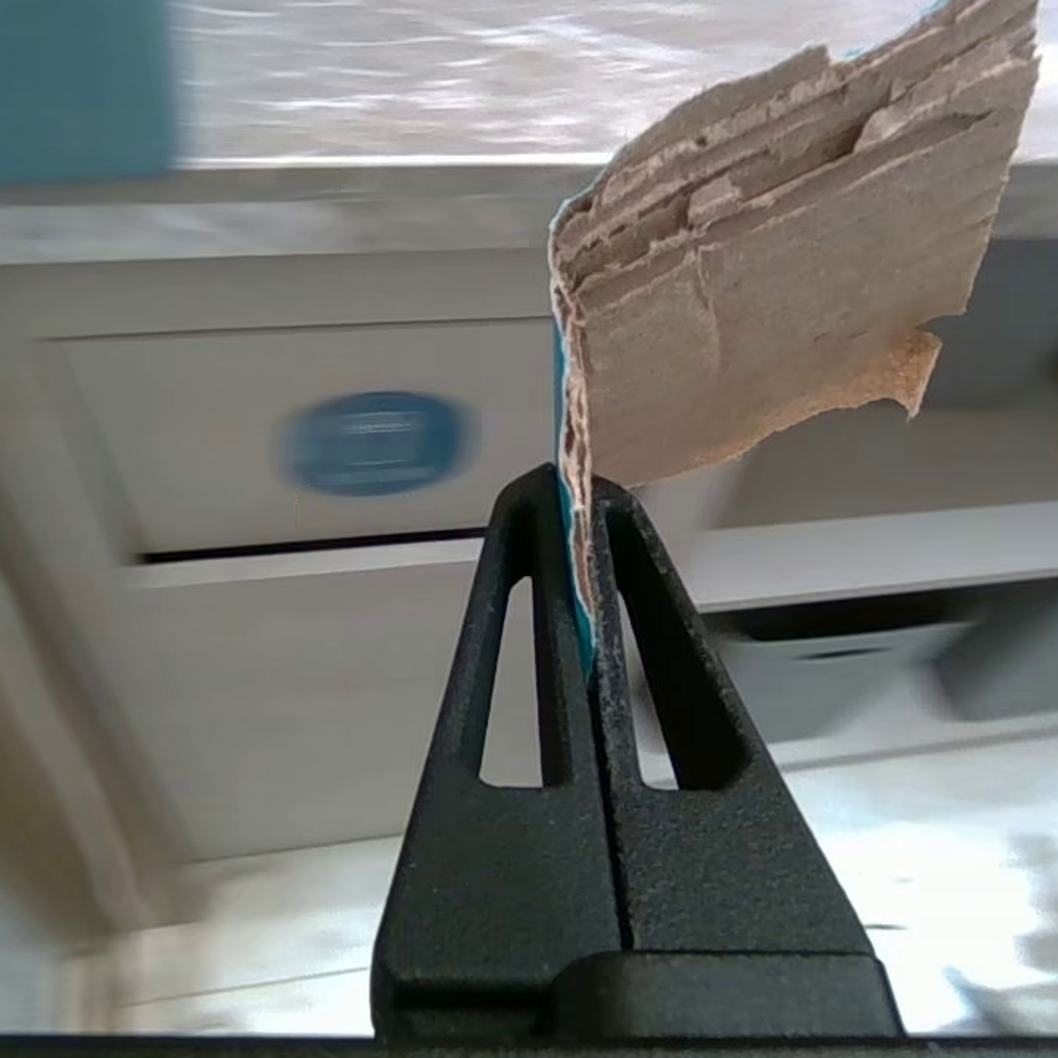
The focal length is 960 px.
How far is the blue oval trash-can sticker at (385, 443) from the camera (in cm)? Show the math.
True size ≈ 9.5 cm
Opposite edges: (287, 443), (463, 443)
Apparent size = 463 - 287 = 176 px
Distance from the camera = focal length · true size / apparent size = 960 · 9.5 / 176 = 51.8 cm
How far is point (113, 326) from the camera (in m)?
0.402
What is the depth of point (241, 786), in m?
0.871
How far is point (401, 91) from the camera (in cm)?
34.8
